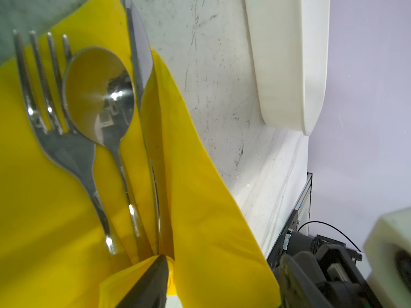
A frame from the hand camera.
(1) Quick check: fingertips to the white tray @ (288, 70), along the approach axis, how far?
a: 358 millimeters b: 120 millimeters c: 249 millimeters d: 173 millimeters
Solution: d: 173 millimeters
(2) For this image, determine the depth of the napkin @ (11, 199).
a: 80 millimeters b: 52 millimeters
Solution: a: 80 millimeters
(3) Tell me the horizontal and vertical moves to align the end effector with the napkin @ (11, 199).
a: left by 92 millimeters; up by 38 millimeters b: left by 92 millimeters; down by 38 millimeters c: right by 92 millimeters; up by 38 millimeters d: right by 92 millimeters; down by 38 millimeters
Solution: a: left by 92 millimeters; up by 38 millimeters
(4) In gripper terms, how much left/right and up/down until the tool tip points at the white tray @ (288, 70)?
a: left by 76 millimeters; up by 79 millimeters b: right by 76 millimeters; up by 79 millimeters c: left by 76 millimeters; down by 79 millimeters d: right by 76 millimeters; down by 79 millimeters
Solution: b: right by 76 millimeters; up by 79 millimeters
